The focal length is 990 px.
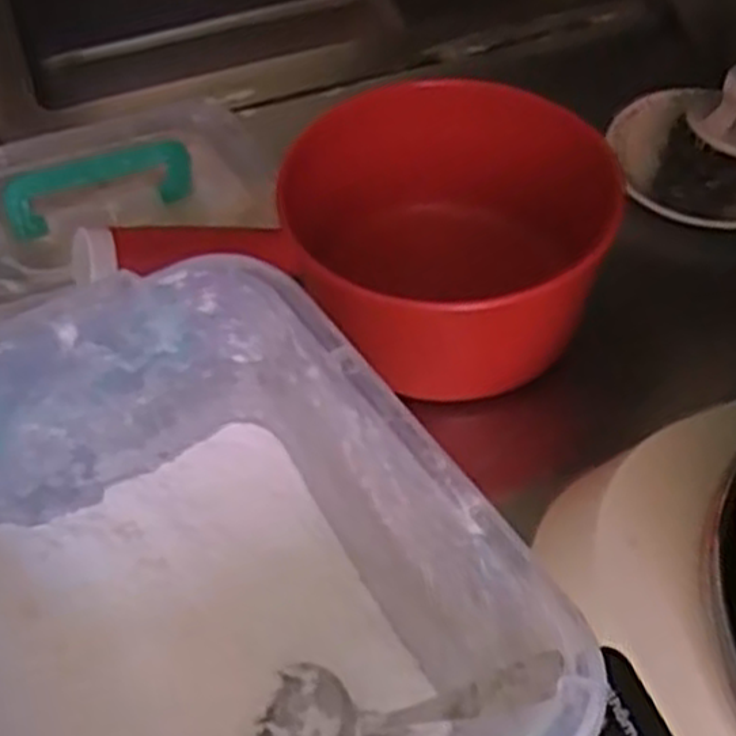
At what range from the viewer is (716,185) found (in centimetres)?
66.9

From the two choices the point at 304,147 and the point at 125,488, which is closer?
the point at 125,488

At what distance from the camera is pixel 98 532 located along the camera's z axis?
497 millimetres

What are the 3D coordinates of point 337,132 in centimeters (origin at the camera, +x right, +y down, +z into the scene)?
(-1.8, -14.3, 59.4)

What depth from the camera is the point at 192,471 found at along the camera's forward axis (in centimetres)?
50.9

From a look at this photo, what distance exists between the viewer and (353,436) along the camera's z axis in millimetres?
408

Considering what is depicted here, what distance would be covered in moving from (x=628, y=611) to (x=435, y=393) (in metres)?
0.17

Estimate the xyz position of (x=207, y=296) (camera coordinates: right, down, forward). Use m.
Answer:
(-0.072, -0.032, 0.442)

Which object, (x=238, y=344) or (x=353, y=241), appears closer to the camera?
(x=238, y=344)

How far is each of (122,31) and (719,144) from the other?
2.944ft

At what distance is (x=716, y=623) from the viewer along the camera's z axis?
0.43 metres

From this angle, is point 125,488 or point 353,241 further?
point 353,241

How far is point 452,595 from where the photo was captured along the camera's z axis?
1.187 feet

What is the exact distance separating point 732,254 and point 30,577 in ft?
1.61

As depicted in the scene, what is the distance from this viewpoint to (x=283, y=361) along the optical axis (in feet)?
1.50

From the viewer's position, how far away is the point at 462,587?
35.7 cm

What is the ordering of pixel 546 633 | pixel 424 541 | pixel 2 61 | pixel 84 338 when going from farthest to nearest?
1. pixel 2 61
2. pixel 84 338
3. pixel 424 541
4. pixel 546 633

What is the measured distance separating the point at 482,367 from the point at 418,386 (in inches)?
1.45

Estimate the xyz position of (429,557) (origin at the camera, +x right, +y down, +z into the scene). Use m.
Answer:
(0.023, 0.071, 0.372)

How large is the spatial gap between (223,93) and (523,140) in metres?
0.25

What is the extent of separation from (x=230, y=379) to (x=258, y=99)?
37.8cm

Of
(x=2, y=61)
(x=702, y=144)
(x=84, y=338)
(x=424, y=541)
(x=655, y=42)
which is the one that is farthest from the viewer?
(x=2, y=61)

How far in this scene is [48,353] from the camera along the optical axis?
16.31 inches
